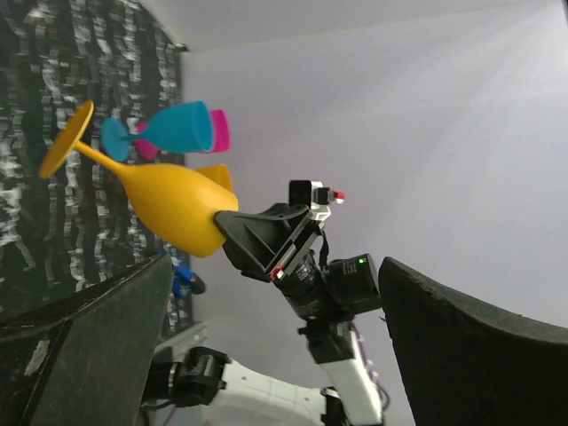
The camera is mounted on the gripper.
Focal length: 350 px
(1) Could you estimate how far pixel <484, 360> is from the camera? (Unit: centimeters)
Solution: about 7.1cm
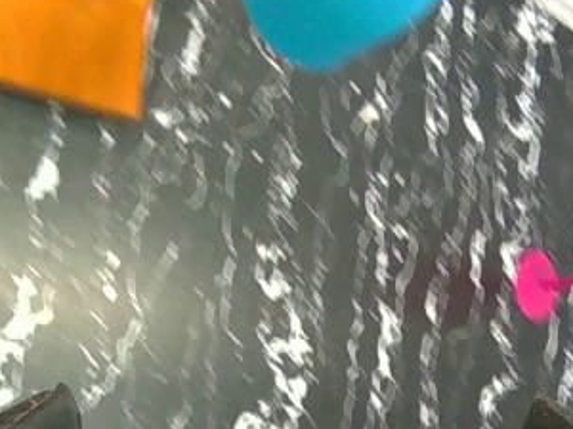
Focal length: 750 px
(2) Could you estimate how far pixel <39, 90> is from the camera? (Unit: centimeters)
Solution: about 47.6cm
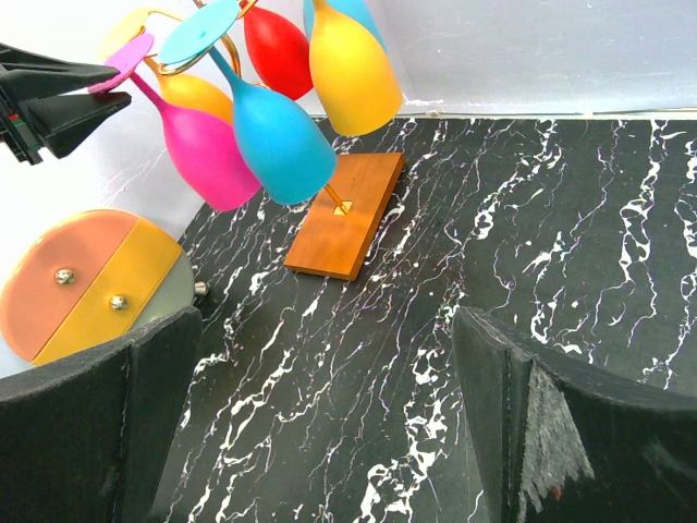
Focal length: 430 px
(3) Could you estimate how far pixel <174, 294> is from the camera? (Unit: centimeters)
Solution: about 63.8cm
